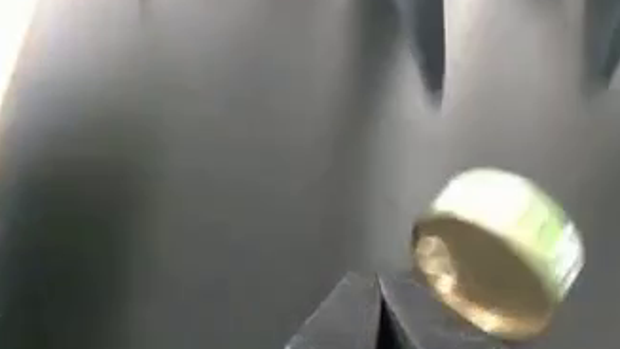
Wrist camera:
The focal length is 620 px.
From the camera's point of view, which is nearer: point [569, 175] or point [23, 279]?
Answer: point [23, 279]
Looking at this photo, would you say point [90, 329] is nearer to the camera than point [86, 160]?
Answer: yep
Does the gap between the lens and point [33, 313] exceed 20 cm?
Answer: yep
distance camera point [126, 150]
(in cm)
Answer: 42.3 cm
Give me the direct distance from point [569, 175] to point [126, 150]. (in cm)
Answer: 31.1 cm
